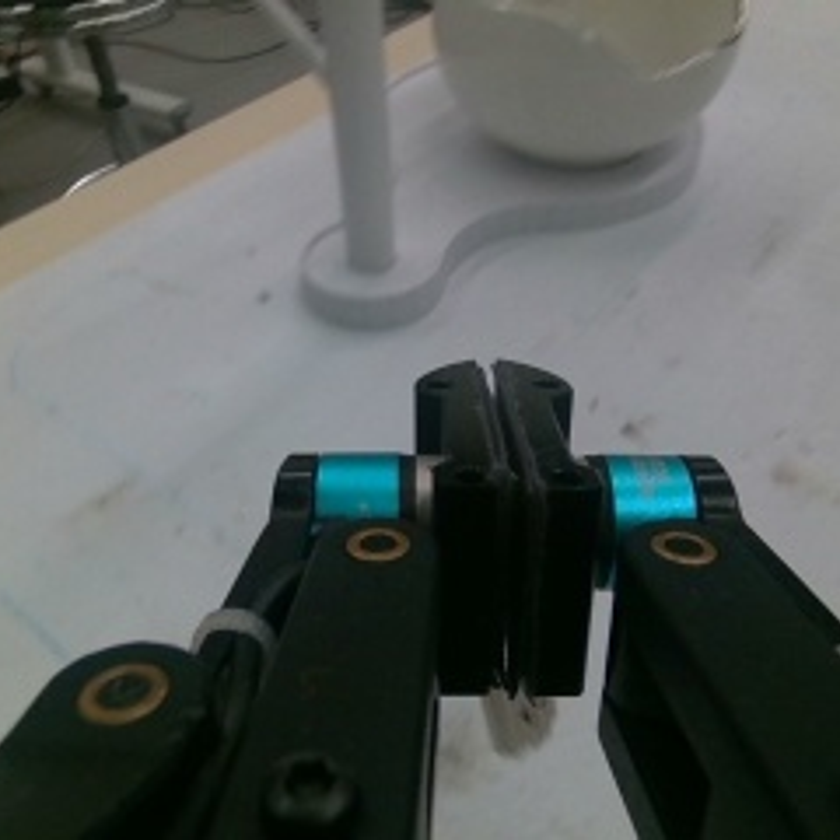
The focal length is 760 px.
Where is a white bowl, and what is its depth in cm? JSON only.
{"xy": [582, 78], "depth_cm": 29.8}
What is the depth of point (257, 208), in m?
0.360
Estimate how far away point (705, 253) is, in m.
0.333
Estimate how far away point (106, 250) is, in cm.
33.9
